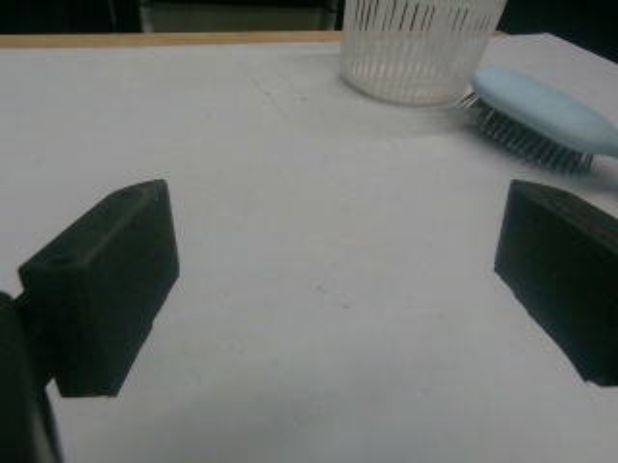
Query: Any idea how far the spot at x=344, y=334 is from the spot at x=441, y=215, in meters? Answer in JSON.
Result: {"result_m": 0.112}
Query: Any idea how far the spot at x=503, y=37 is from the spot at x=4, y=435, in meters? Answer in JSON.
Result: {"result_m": 0.710}
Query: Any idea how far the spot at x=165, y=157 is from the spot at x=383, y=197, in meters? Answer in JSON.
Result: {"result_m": 0.136}
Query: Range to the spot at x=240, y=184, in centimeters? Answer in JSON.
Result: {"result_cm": 24.8}
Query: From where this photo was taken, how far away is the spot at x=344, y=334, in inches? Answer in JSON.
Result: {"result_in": 7.0}
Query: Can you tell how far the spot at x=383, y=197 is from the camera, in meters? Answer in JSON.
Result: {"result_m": 0.257}
